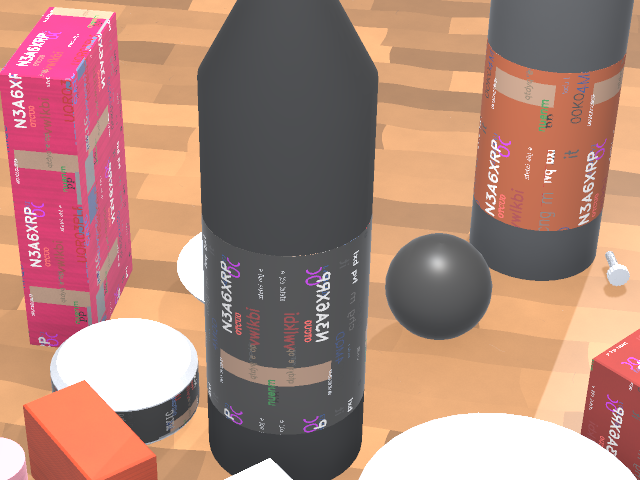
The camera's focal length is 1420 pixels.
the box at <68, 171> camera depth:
32.0 inches
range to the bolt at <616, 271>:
37.2 inches
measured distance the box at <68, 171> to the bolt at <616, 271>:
14.6 inches
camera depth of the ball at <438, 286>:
33.7 inches
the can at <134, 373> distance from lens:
31.9 inches
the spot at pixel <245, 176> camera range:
26.7 inches
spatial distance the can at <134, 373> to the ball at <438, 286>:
7.4 inches
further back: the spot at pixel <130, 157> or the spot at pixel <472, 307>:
the spot at pixel <130, 157>
